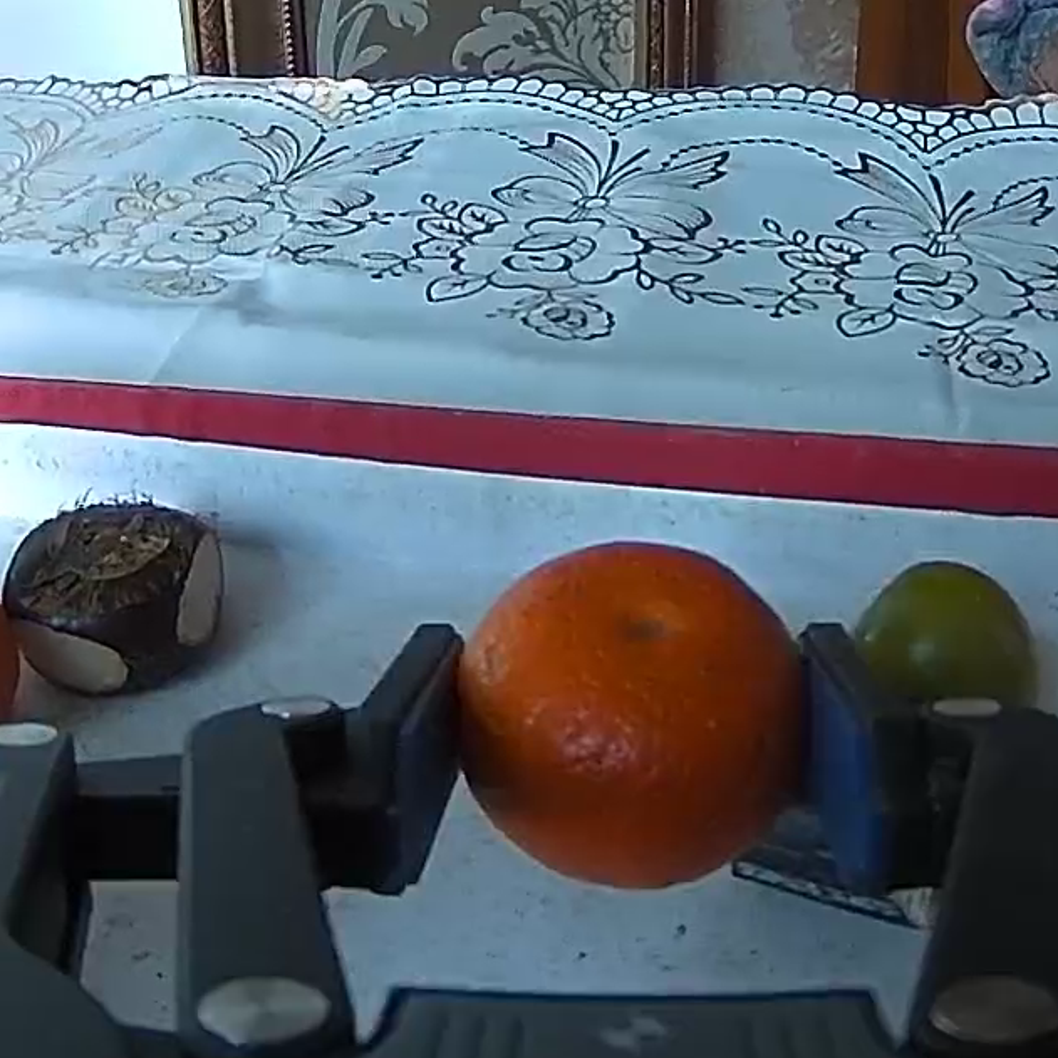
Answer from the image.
1. Tell me the width of the tangerine @ (634,689) in the real world.
35mm
2. Measure how far the tangerine @ (634,689) and the small green fruit @ (941,636) are from each other.
84mm
3. Who's farther from the camera here, the tangerine @ (634,689) or the small green fruit @ (941,636)?
The small green fruit
